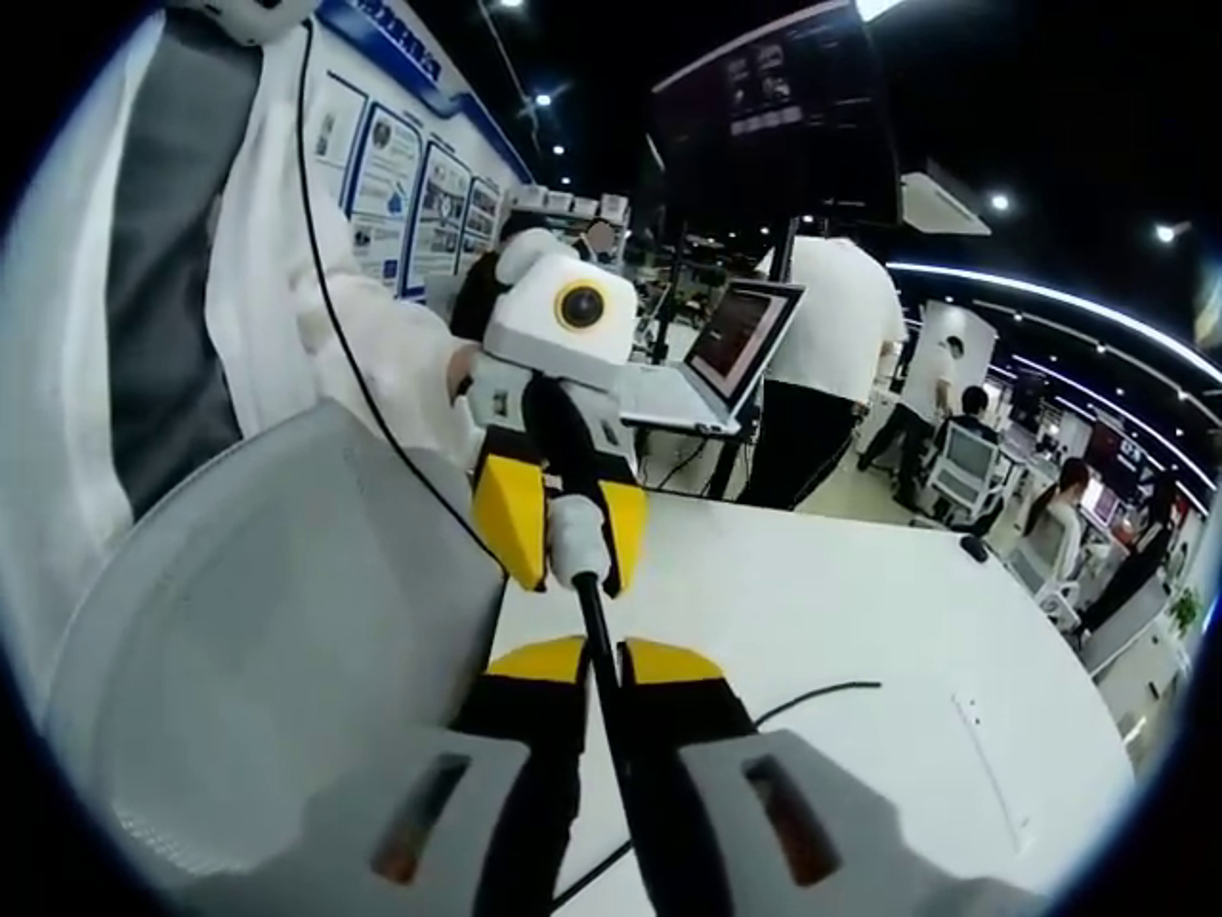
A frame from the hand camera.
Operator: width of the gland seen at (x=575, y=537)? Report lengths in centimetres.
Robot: 1.9
